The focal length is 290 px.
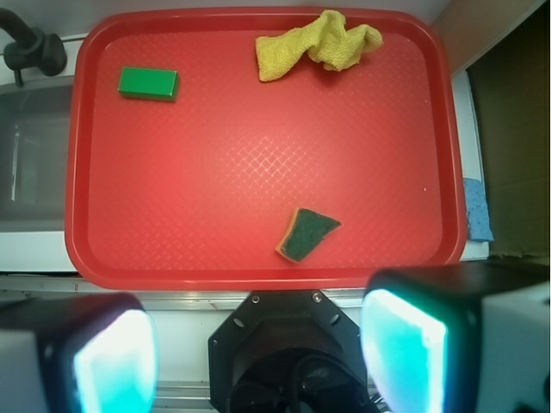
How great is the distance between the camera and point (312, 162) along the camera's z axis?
11.73 inches

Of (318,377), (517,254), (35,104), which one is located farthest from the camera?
(35,104)

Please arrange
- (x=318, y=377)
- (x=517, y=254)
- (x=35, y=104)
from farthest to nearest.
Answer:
(x=35, y=104) → (x=517, y=254) → (x=318, y=377)

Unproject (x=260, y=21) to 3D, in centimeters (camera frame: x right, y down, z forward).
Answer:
(-0.1, -20.9, 30.5)

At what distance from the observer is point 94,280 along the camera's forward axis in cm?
27.6

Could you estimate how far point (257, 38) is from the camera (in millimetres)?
301

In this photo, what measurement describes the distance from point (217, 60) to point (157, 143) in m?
0.112

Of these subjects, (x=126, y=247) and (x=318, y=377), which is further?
(x=126, y=247)

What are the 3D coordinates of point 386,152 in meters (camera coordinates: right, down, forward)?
(0.133, -0.062, 0.300)

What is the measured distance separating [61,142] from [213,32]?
0.722 feet

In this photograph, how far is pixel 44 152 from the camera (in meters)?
0.326

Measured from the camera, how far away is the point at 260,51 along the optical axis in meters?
0.292

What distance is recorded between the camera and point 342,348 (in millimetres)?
253

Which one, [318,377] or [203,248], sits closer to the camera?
[318,377]

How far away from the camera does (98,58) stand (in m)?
0.304

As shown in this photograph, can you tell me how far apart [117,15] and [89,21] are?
36mm

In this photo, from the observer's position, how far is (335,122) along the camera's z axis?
30.2 cm

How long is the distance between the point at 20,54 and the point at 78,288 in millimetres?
258

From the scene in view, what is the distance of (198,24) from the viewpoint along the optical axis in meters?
0.304

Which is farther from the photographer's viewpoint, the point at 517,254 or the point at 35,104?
the point at 35,104

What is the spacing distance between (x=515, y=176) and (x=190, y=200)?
33.3 centimetres

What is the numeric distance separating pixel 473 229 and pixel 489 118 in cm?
12.5

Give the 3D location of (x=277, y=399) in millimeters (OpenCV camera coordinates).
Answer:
(11, 134, 195)
